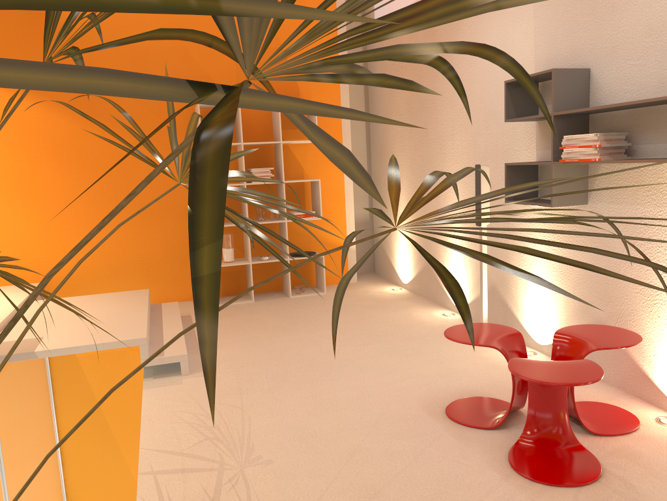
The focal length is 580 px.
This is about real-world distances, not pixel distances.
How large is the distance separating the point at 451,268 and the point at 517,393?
2.27m

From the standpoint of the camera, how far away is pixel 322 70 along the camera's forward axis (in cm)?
75

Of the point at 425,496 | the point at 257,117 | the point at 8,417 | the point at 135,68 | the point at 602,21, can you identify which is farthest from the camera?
the point at 257,117

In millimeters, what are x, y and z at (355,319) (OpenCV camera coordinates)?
(198, 612, 5097)

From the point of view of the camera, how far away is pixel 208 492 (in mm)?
2491

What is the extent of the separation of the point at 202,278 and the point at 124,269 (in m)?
6.02

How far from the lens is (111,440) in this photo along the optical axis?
6.10 meters

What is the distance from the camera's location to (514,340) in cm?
302

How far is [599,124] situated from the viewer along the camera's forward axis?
3319 millimetres

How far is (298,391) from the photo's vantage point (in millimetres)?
3549

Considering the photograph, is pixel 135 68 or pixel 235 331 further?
pixel 135 68

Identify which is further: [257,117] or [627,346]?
[257,117]

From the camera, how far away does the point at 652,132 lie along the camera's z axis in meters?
2.97

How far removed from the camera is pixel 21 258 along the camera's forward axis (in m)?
5.62

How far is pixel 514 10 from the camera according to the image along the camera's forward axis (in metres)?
3.97

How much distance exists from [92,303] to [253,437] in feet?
8.39

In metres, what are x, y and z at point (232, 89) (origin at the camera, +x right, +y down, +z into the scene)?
(-0.07, -0.12, 0.42)

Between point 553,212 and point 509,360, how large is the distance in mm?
1315

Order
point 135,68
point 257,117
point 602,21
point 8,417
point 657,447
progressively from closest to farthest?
point 657,447
point 602,21
point 8,417
point 135,68
point 257,117

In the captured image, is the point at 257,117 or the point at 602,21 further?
the point at 257,117

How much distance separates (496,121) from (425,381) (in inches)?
79.4

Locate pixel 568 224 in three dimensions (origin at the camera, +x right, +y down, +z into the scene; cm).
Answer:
(149, -16, 364)

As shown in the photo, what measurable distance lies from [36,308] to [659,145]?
4.66 metres
